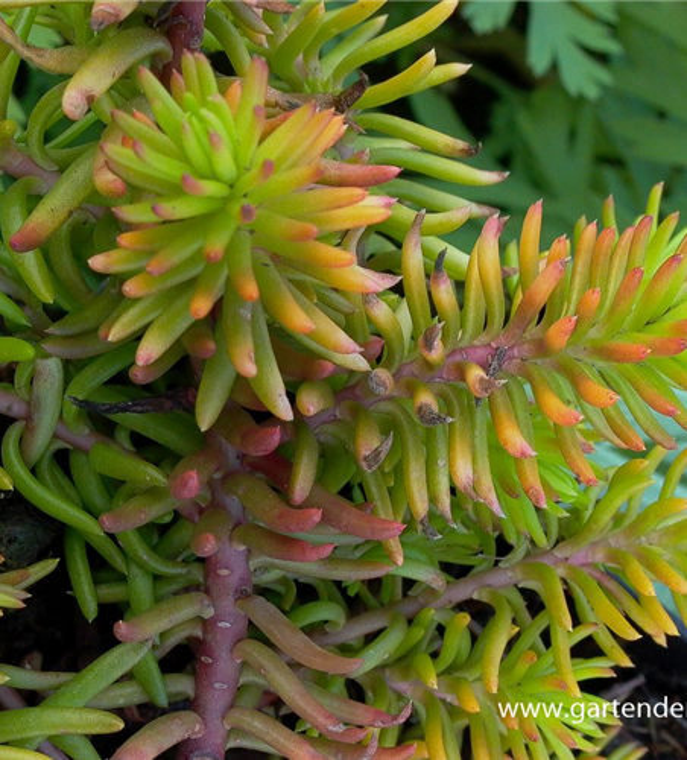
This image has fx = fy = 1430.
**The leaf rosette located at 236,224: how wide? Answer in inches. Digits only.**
1.4

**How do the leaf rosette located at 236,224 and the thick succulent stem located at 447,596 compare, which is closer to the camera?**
leaf rosette

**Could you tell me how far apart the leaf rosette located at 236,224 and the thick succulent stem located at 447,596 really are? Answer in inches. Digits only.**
2.6

